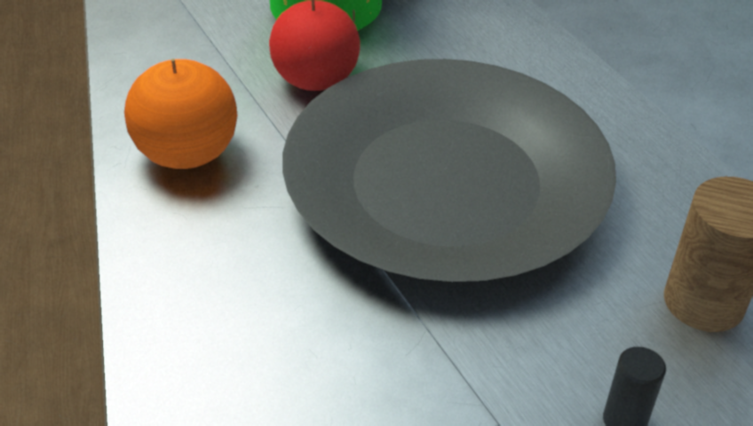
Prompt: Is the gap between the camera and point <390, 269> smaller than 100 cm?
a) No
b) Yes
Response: b)

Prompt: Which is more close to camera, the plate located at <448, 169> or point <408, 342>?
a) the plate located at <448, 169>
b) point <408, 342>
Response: b)

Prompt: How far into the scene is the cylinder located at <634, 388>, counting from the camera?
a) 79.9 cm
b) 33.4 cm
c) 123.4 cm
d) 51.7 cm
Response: d)

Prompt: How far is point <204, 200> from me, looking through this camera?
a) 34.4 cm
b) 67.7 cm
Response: b)

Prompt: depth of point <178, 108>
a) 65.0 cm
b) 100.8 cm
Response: a)

